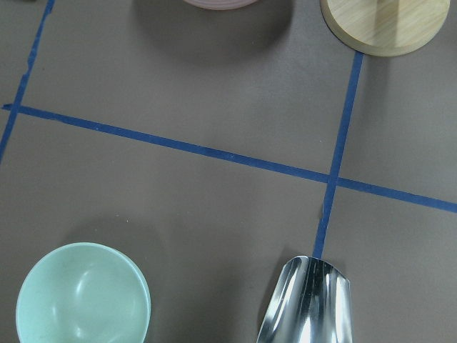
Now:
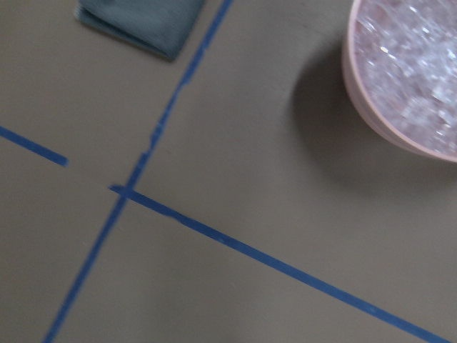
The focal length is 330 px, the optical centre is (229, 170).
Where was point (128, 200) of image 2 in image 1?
[18, 114]
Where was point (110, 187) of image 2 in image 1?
[2, 107]
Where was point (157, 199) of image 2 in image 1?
[40, 107]
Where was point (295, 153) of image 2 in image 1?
[145, 45]
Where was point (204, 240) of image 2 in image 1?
[83, 131]
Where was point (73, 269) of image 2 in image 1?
out of view
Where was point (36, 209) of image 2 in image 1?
out of view
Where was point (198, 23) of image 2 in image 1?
out of view
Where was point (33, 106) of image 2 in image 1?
out of view
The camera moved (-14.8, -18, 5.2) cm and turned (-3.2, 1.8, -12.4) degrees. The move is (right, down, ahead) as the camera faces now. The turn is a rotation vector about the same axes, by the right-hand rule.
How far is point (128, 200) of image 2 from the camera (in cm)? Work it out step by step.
Match in image 1: (18, 114)
Lens distortion: small
With the camera's turn undone = (18, 114) rotated by (3.2, -1.8, 12.4) degrees = (20, 47)
Disparity in y = 47 - 200 = -153 px
Pixels from centre = 47 - 170 = -123 px
Depth = (focal length * move down - pixels from centre * move ahead) / disparity = (330 * (-18) - (-123) * 5.2) / (-153) = (-5940 - (-639.6)) / (-153) = -5300.4 / (-153) = 34.6 cm
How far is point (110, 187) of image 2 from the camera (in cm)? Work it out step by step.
Match in image 1: (2, 107)
Lens distortion: small
With the camera's turn undone = (2, 107) rotated by (3.2, -1.8, 12.4) degrees = (4, 36)
Disparity in y = 36 - 187 = -151 px
Pixels from centre = 36 - 170 = -134 px
Depth = (focal length * move down - pixels from centre * move ahead) / disparity = (330 * (-18) - (-134) * 5.2) / (-151) = (-5940 - (-696.8)) / (-151) = -5243.2 / (-151) = 34.7 cm
